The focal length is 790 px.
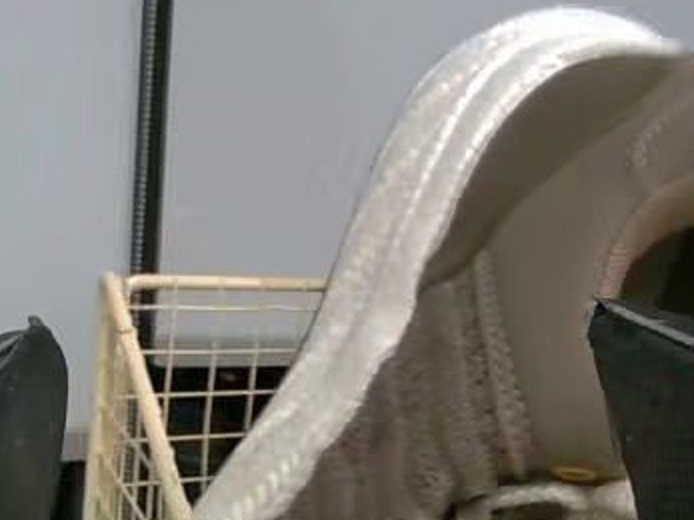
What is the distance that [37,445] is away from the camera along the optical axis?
8.1cm

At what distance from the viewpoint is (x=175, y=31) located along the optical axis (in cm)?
64.9

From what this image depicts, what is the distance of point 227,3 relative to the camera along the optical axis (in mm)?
662

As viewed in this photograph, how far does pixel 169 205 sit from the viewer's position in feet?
2.176

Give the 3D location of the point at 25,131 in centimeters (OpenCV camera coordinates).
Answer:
(-25.7, -10.4, 61.0)

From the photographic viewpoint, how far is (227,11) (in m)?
0.663

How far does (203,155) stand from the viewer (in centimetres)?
67.0

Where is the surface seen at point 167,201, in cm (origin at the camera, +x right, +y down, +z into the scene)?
(-15.3, -5.1, 66.3)

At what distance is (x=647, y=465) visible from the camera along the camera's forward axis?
3.62 inches

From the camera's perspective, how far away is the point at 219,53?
66.4 centimetres

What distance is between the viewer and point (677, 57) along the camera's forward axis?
6.44 inches
